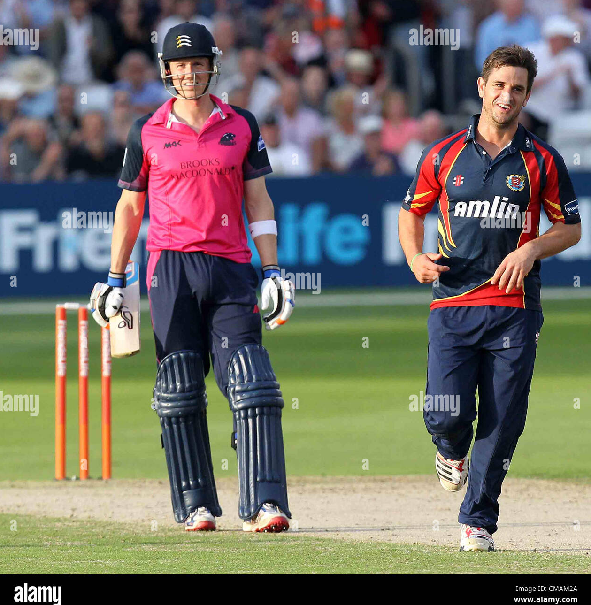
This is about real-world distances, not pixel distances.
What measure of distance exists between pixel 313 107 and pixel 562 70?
12.6 ft

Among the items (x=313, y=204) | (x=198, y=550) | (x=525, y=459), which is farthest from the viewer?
(x=313, y=204)

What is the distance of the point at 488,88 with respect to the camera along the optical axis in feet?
18.6

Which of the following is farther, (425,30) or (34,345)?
(425,30)

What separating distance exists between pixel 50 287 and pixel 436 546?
42.2ft

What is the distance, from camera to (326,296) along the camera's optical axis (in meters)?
18.7

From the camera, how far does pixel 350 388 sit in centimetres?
1164

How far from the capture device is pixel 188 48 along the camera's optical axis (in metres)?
6.22

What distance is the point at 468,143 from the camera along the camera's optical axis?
5731mm

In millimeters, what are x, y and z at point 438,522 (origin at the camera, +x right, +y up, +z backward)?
(747, -1149, -6620)

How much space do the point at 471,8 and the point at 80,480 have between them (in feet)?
47.5

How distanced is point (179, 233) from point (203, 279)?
0.86ft

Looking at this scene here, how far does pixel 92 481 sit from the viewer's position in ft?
26.3

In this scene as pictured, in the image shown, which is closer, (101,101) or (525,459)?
(525,459)

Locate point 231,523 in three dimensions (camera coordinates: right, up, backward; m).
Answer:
(-0.33, -1.14, -6.53)

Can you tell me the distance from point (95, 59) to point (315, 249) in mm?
5652

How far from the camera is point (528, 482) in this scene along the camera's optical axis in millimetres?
7917

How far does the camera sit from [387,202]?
1775 cm

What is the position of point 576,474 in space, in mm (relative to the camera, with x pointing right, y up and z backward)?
(1814, -1110, -8179)

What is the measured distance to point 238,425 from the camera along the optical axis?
20.1 feet

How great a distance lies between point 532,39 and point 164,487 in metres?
13.5

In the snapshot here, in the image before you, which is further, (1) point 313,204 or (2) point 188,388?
(1) point 313,204

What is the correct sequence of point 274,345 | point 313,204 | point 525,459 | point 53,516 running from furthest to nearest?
point 313,204 > point 274,345 > point 525,459 > point 53,516
